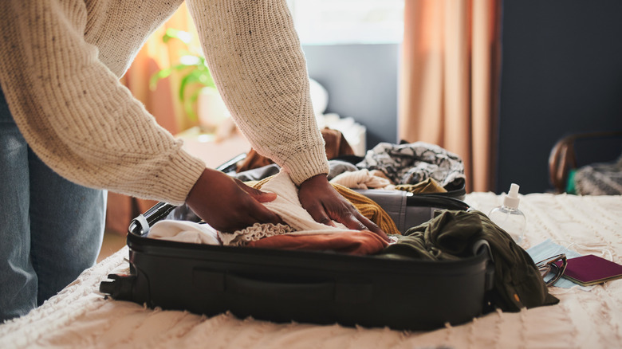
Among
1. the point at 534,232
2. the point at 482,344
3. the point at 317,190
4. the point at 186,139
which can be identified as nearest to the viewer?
the point at 482,344

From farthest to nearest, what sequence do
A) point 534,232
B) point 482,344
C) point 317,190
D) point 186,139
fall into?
point 186,139, point 534,232, point 317,190, point 482,344

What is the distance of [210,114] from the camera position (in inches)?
91.9

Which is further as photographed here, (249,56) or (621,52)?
(621,52)

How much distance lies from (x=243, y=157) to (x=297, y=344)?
855mm

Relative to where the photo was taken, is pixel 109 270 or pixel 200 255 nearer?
pixel 200 255

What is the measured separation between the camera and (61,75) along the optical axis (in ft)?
1.88

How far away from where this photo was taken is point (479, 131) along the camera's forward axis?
7.52ft

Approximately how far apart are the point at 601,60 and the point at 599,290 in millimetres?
2078

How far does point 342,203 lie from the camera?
0.78 m

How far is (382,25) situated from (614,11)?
119 centimetres

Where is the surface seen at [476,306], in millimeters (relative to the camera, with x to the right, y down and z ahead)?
(224, 179, 590)

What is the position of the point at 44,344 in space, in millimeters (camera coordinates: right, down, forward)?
(-340, 217, 556)

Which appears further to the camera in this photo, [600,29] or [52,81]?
[600,29]

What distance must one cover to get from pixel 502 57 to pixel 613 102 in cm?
63

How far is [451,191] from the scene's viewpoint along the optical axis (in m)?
0.99

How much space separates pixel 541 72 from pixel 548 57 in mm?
83

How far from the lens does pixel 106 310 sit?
2.09ft

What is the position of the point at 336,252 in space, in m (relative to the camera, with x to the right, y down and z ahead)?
(0.03, 0.11, 0.58)

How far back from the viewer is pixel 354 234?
0.63 m

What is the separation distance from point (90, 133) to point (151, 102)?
7.35 feet

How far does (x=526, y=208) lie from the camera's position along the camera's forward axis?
115 cm

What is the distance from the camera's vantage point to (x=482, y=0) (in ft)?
7.09
